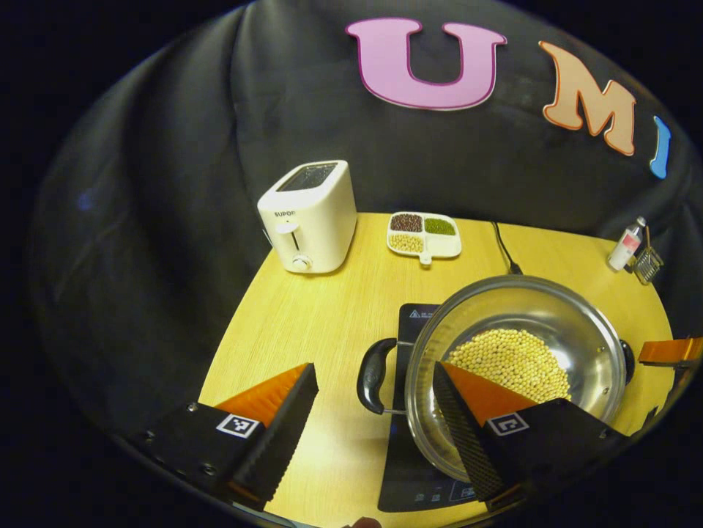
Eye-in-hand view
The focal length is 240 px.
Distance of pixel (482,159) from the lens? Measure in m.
about 0.419 m

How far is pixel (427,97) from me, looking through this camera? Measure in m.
about 0.352 m

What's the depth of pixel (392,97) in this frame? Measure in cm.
about 37.0 cm

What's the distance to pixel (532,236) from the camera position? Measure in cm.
about 45.8 cm

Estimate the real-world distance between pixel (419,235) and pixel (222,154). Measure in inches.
about 22.4 in

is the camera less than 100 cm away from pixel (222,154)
yes

